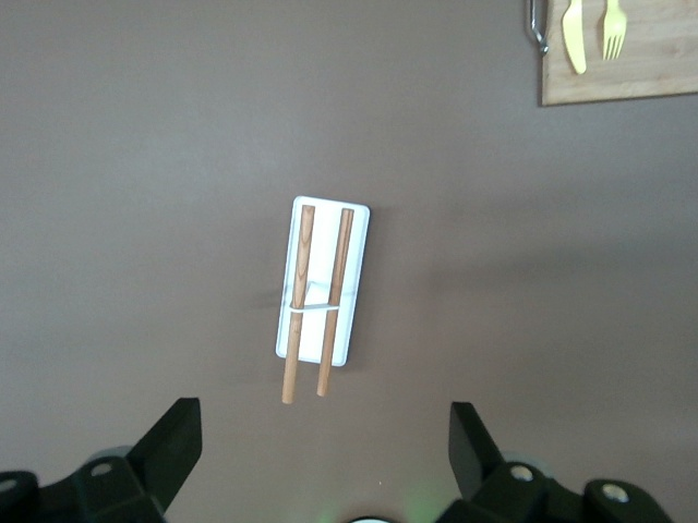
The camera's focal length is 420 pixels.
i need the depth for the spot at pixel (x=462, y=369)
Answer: approximately 24.8 in
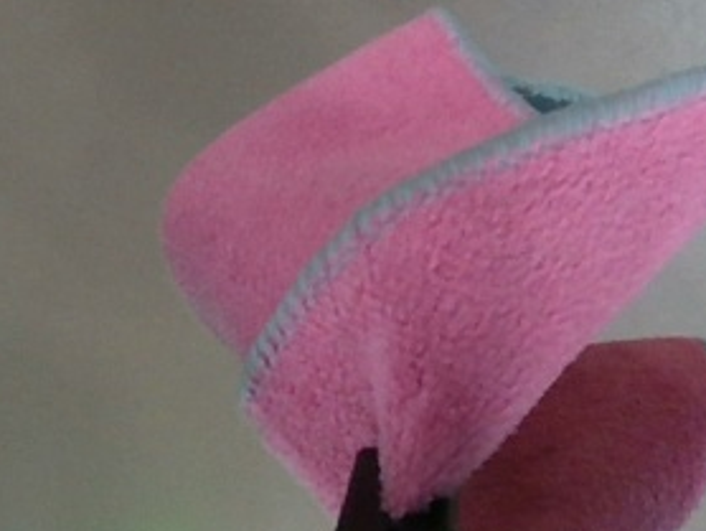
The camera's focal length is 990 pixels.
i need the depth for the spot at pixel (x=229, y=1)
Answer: approximately 18.0 in
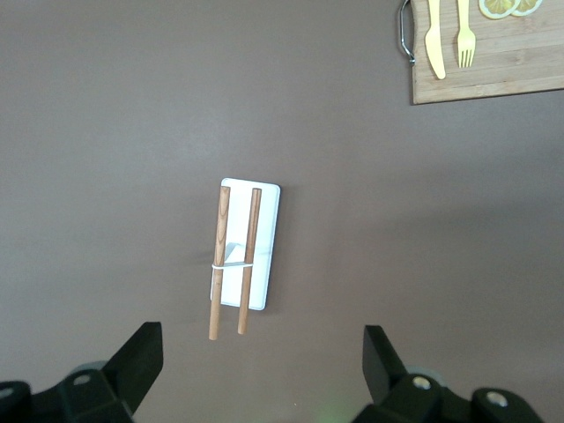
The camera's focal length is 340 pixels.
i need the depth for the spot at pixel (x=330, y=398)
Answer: approximately 26.6 in
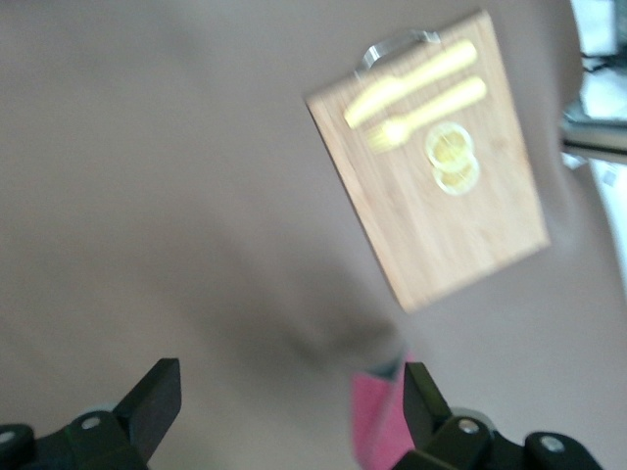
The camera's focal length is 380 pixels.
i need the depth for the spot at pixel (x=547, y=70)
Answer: approximately 19.0 in
